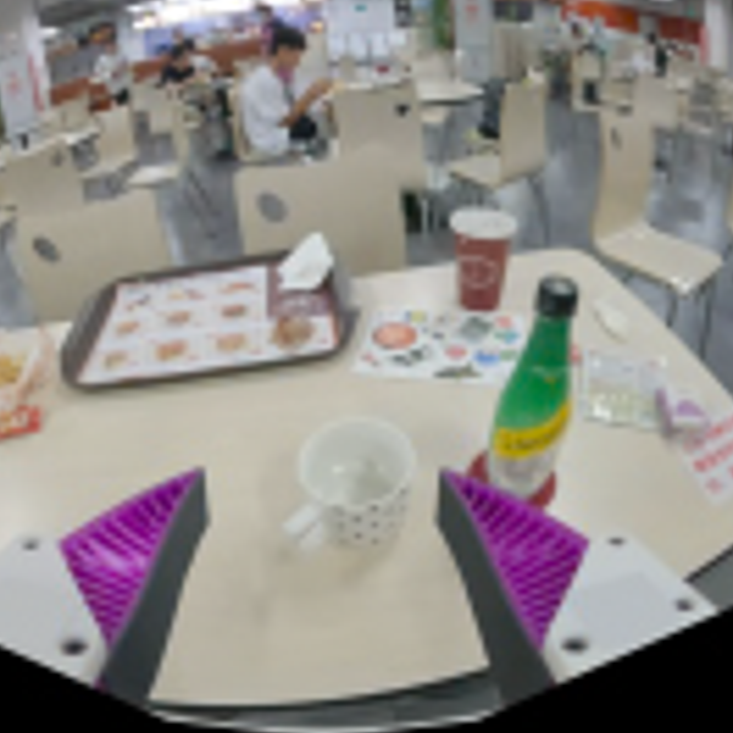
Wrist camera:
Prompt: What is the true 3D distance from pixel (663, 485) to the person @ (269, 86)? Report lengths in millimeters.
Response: 2543 millimeters

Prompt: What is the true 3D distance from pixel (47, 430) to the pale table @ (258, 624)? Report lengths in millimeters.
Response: 372 millimeters

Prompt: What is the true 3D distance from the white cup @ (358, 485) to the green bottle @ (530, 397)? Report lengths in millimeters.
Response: 181 millimeters

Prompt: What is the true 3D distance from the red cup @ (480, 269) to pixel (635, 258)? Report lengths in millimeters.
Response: 1041 millimeters

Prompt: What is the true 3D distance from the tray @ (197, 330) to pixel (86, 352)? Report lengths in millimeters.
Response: 174 millimeters

